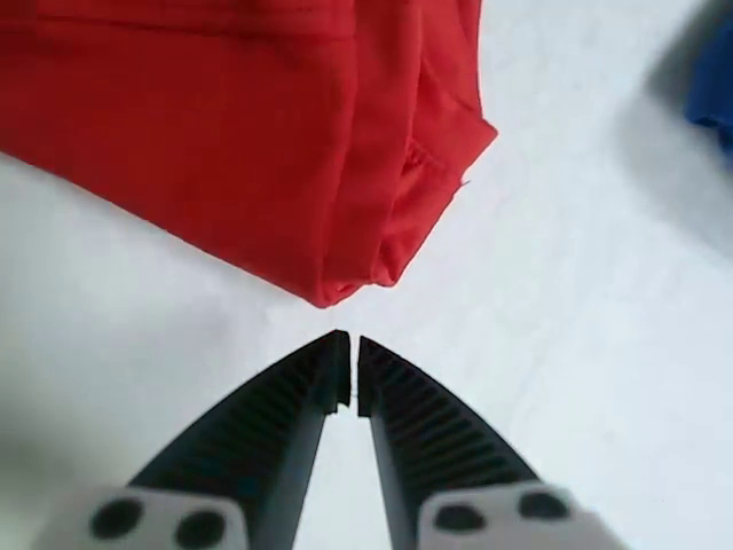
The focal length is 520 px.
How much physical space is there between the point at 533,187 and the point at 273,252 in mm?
85

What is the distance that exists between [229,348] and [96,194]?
0.209ft

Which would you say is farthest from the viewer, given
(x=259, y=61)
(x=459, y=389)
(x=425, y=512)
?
(x=459, y=389)

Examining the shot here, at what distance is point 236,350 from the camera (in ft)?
0.582

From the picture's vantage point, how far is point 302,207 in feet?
0.511

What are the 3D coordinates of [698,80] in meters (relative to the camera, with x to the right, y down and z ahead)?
(0.102, -0.056, 0.156)

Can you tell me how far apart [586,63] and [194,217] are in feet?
0.414

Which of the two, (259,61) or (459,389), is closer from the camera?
(259,61)

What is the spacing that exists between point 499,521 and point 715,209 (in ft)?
0.491

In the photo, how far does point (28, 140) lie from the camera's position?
150mm

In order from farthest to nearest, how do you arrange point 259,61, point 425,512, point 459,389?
point 459,389 → point 259,61 → point 425,512

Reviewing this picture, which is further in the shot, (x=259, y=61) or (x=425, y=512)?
(x=259, y=61)

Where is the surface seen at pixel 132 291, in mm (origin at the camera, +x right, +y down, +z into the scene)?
(-74, 8, 169)

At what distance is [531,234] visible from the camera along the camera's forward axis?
0.171 meters

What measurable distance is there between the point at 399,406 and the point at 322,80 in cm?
9.5

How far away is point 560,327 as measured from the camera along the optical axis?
18.1 centimetres

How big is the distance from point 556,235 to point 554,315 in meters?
0.029

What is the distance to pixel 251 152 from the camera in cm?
15.4

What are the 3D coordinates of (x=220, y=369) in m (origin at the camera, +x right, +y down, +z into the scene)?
(-0.048, 0.035, 0.179)

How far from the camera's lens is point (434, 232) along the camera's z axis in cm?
16.9

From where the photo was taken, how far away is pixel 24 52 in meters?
0.143

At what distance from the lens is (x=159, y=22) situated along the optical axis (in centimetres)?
14.4

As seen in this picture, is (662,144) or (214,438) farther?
(662,144)
